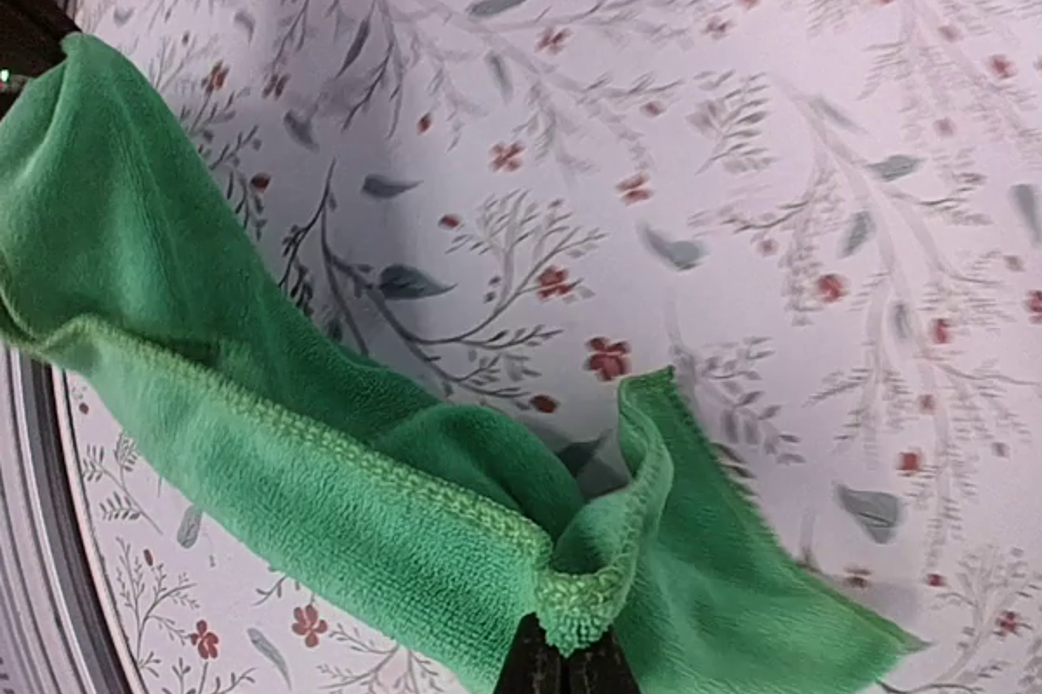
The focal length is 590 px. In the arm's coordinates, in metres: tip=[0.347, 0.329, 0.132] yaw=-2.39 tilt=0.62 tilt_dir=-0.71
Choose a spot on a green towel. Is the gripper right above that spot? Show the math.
Green towel: at (419, 510)
Spot straight below the gripper: (590, 531)
Offset right in the picture ≈ -0.030 m
Offset up in the picture ≈ 0.021 m
Picture right, in the arm's axes = (cos(yaw), sin(yaw)) = (cos(-2.39), sin(-2.39)) = (-0.731, -0.683)
Picture up, in the arm's axes = (-sin(yaw), cos(yaw)) = (0.683, -0.731)
Move = offset right × picture right + offset up × picture up = -0.030 × (-0.731, -0.683) + 0.021 × (0.683, -0.731) = (0.036, 0.005) m
Goal = tip + move = (0.347, 0.329) + (0.036, 0.005) = (0.383, 0.334) m
Length of the move = √(0.036² + 0.005²) = 0.036 m
Lined up (within 0.02 m)? 0.036 ≥ 0.02, so no
